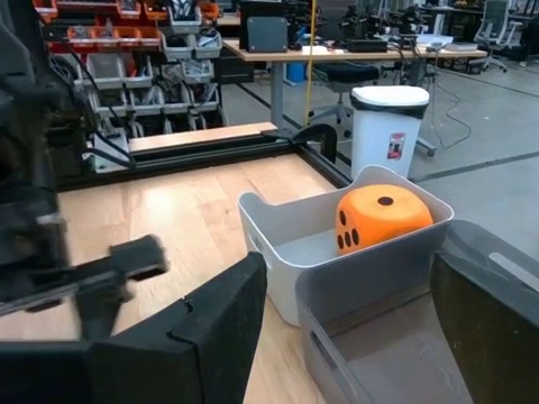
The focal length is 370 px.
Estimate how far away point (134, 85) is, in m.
1.900
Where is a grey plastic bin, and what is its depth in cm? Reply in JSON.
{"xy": [375, 348], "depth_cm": 32.2}
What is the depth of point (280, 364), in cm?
30.4
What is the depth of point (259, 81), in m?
4.412
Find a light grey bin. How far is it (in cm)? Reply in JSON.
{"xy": [289, 229], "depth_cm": 42.9}
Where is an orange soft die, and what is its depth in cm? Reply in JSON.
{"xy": [383, 212], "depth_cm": 35.5}
